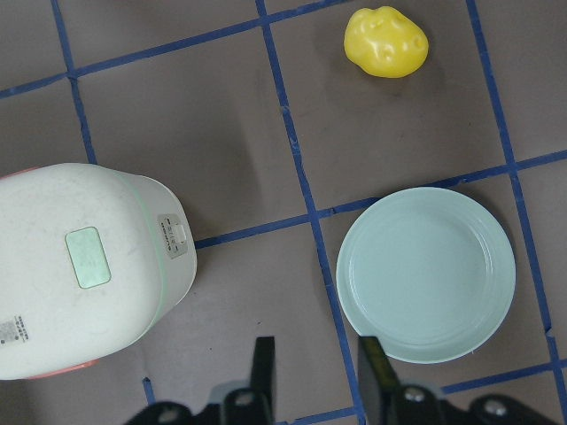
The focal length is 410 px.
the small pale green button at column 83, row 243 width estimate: 26 millimeters.
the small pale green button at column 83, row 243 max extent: 44 millimeters.
